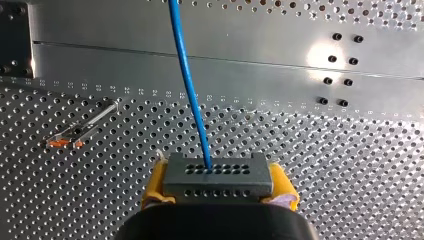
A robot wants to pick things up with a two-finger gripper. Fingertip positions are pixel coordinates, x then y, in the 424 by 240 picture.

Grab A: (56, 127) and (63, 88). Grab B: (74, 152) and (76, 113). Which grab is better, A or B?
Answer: B

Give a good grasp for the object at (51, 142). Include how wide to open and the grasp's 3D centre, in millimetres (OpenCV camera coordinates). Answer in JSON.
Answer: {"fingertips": [[50, 125], [101, 141]], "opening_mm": 54, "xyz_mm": [-145, 5, 319]}

